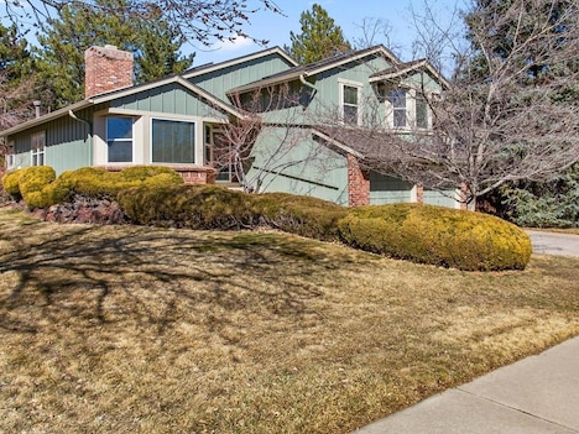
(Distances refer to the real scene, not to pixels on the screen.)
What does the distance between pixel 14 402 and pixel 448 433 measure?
2.98 meters

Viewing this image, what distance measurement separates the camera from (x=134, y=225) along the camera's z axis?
11656mm

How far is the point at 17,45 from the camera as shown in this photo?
5.96 meters

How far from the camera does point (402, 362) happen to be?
4.18m

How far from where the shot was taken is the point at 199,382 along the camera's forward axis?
12.5 feet

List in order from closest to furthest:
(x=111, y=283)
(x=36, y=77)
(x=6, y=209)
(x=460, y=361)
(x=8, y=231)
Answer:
(x=460, y=361) → (x=111, y=283) → (x=8, y=231) → (x=6, y=209) → (x=36, y=77)

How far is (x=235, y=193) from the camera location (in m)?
11.5

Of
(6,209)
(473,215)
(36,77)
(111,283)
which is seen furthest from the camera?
(36,77)

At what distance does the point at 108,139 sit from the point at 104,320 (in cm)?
1127

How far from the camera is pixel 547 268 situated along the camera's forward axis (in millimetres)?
8529

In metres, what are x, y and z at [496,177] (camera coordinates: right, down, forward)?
(4.19, -0.80, 9.53)

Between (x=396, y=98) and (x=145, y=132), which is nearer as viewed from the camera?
(x=396, y=98)

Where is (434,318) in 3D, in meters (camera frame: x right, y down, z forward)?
(1.67, 1.16, 5.49)

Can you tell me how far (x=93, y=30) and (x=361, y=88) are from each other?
42.8 feet

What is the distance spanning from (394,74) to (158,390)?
28.0 ft

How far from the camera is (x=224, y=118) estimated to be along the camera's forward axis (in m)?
16.4

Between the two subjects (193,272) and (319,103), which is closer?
(193,272)

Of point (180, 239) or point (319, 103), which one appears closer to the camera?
point (180, 239)

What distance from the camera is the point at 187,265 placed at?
744cm

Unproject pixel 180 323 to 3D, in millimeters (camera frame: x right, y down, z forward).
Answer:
(-1121, 1096, 5128)

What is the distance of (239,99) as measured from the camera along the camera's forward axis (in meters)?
18.4

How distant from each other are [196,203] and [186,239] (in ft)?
5.31

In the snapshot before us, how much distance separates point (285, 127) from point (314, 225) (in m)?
6.95
